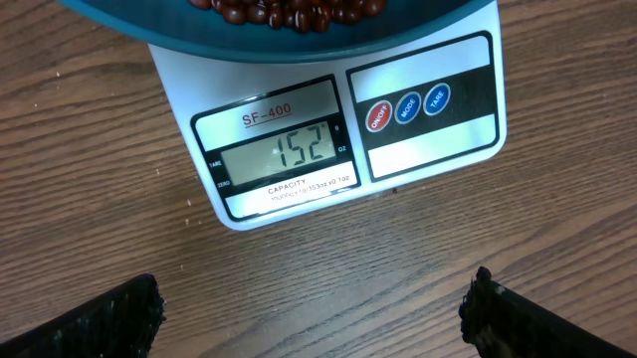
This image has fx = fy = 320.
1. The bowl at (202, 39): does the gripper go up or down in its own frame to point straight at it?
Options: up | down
up
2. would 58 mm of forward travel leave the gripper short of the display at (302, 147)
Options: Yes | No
Yes
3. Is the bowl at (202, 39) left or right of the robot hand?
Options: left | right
left
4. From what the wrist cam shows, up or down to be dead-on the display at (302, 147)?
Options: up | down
up
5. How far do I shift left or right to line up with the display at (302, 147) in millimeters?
8 mm left
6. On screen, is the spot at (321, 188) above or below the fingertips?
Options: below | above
above
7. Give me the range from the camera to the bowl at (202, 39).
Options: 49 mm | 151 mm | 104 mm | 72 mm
72 mm
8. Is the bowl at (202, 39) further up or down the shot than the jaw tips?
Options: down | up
up
